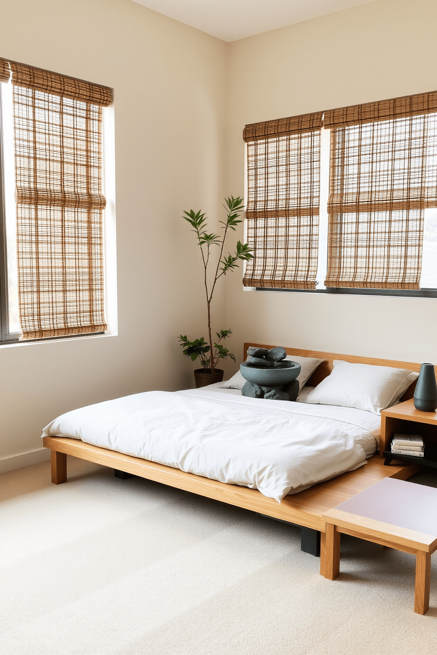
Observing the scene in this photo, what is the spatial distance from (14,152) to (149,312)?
1444 mm

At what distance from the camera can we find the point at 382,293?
4.10 metres

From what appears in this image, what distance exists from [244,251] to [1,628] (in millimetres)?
3062

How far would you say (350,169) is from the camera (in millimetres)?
4158

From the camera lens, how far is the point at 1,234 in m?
3.49

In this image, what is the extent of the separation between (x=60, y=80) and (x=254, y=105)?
5.41 ft

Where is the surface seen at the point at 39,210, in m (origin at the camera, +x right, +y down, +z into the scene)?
(-1.12, -0.74, 3.65)

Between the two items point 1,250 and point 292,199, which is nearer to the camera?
point 1,250

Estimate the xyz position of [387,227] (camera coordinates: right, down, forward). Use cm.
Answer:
(117, -69, 401)

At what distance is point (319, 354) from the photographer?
4356mm

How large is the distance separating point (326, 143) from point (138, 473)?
9.15 ft

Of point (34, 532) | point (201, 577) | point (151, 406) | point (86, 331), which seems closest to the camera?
point (201, 577)

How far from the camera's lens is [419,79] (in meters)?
3.80

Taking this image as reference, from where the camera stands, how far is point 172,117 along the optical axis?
172 inches

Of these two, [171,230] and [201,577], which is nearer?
[201,577]

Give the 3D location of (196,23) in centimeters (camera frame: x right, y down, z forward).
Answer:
(-17, -230, 438)

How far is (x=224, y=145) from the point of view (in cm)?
484

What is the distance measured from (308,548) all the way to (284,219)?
2725 millimetres

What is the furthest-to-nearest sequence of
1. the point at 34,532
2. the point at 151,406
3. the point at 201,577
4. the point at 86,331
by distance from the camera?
the point at 86,331 → the point at 151,406 → the point at 34,532 → the point at 201,577

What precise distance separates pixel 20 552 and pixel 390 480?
167 centimetres

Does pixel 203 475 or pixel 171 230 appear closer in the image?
pixel 203 475

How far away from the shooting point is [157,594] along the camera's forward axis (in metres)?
2.19

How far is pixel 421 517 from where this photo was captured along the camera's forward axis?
2259 mm
